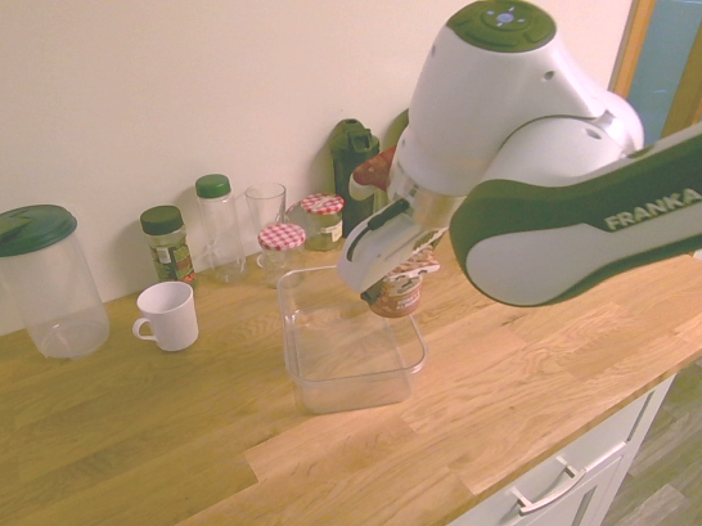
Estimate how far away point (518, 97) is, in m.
0.348
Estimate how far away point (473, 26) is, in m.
0.337
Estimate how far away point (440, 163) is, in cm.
40.8
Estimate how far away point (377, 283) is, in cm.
56.2
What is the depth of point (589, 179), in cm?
29.6
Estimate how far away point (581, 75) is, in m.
0.347
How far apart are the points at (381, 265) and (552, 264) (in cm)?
20.2
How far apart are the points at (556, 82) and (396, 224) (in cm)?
17.5
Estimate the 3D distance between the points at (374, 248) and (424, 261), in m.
0.187
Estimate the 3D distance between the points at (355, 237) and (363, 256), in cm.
2.5
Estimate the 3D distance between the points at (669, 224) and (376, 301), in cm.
36.5
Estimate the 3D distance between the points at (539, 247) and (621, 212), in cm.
4.8
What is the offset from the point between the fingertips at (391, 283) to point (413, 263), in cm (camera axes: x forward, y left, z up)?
0.2, -2.8, 2.6
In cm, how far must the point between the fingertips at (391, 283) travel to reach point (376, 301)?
4.4
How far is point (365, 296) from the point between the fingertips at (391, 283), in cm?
4.4
